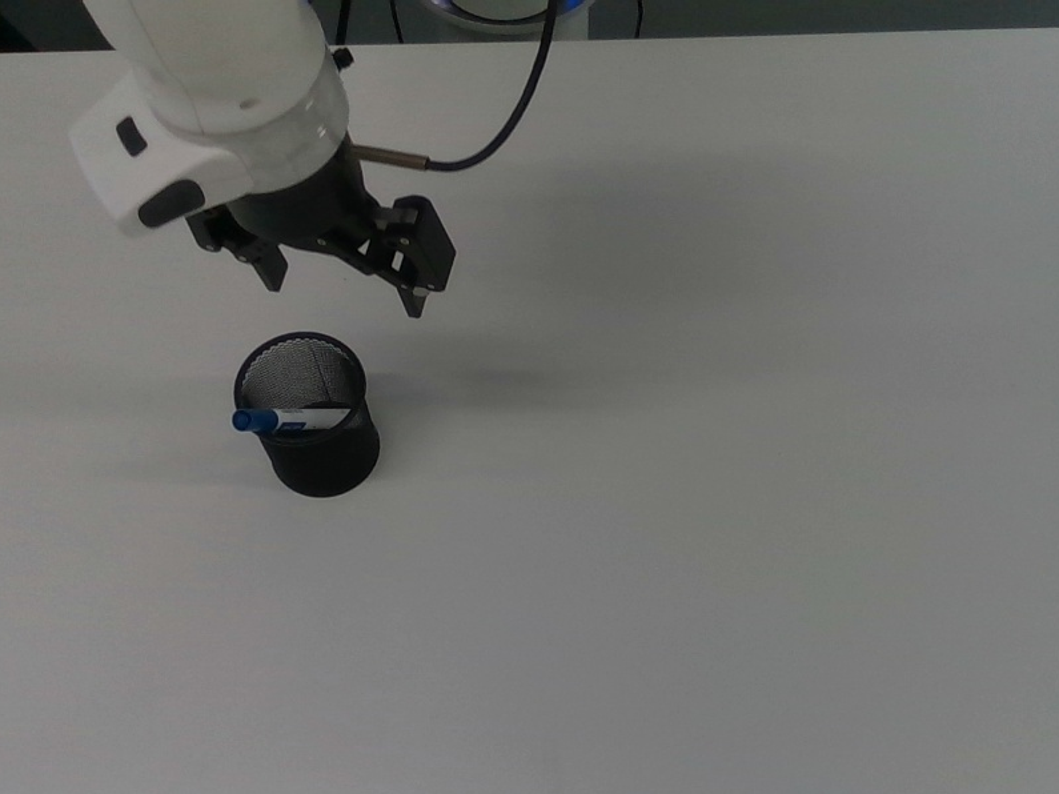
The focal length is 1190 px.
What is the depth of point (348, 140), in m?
0.614
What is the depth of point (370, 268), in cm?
67.8
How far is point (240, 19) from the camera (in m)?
0.479
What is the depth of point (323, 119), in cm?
56.0
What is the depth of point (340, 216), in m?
0.630
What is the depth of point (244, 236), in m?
0.710
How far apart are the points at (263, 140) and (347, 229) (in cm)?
11.5
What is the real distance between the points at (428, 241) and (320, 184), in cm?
8.2
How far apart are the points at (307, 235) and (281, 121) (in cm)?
9.4
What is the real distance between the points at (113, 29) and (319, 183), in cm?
13.3
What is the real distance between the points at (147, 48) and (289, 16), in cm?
6.1
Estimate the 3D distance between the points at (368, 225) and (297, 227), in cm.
4.7
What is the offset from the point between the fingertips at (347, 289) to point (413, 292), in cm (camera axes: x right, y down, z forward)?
4.7, 0.7, -3.2
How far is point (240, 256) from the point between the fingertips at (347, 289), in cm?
6.9
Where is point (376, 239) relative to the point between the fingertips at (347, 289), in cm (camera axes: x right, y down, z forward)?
3.0, -2.0, -6.0
